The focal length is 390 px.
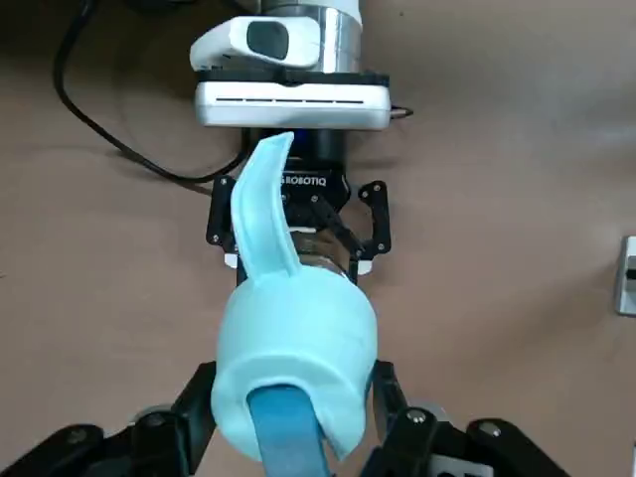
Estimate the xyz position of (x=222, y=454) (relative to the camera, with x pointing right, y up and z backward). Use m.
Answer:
(-0.092, -0.204, -0.364)

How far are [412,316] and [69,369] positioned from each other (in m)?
0.33

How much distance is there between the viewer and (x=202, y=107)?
234mm

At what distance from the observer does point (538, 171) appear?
391 millimetres

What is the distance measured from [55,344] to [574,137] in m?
0.55

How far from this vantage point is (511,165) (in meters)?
0.39

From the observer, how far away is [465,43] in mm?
385

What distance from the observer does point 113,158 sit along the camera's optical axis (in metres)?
0.35

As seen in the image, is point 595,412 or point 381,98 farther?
point 595,412

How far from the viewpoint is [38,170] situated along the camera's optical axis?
35.0 centimetres

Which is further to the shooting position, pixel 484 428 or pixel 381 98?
pixel 381 98

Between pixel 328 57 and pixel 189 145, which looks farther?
pixel 189 145

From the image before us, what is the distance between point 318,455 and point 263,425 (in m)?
0.02

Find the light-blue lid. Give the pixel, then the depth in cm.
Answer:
[295,363], 12.1 cm

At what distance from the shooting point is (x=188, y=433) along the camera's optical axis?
110 mm

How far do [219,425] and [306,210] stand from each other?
0.676 ft

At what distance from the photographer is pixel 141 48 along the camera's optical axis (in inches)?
14.07

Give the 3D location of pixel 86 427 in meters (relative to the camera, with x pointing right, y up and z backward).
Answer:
(-0.061, -0.050, -0.101)
